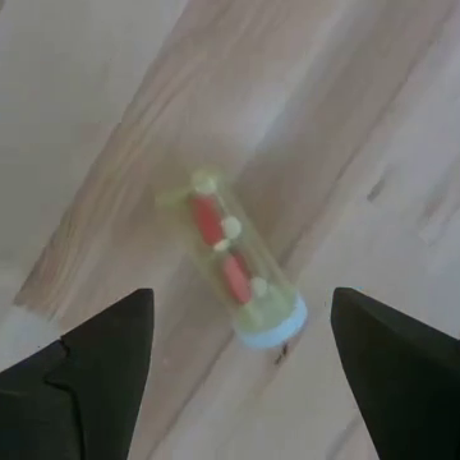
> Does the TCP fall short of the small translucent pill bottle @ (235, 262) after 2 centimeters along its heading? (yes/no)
Yes
